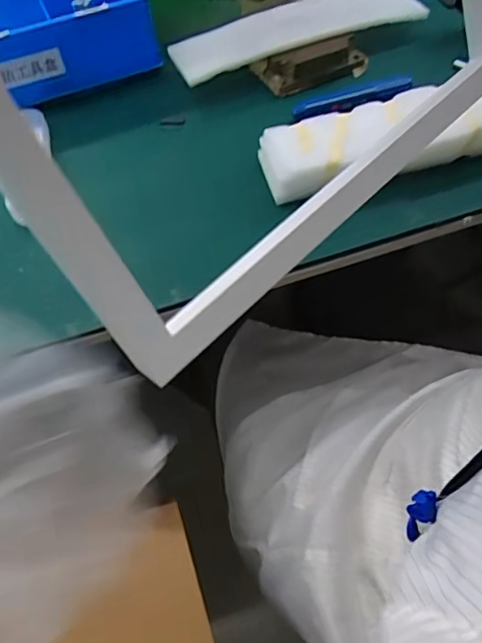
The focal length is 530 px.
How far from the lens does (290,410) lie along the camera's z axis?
0.59 metres

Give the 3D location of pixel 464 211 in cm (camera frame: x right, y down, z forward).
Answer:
(21.9, -10.8, 51.8)

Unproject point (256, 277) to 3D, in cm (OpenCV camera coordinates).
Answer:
(0.8, -2.4, 28.7)

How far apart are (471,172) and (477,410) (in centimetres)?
27.7

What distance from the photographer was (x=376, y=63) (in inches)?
25.45

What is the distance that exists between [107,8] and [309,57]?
0.787 ft

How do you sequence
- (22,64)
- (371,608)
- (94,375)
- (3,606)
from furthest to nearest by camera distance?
(22,64) → (371,608) → (94,375) → (3,606)

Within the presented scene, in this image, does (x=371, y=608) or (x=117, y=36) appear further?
(x=117, y=36)

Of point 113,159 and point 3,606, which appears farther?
point 113,159

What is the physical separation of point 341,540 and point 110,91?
569mm

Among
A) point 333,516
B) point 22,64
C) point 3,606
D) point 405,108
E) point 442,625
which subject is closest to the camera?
point 442,625

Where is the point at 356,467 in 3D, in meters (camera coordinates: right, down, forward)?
(0.109, 0.138, 0.506)

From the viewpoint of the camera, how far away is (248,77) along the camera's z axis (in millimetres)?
639

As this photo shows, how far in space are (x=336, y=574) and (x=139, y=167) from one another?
18.61 inches

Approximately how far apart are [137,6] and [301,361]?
465 millimetres

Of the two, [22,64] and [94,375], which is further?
[22,64]

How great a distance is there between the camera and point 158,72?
0.67 meters

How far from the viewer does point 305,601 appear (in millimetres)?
491

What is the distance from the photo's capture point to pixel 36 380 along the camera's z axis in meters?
0.29

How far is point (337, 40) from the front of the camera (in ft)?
2.09

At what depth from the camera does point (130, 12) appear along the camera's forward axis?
618mm

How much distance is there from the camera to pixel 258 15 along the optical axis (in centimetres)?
64.3

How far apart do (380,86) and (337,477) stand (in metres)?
0.44
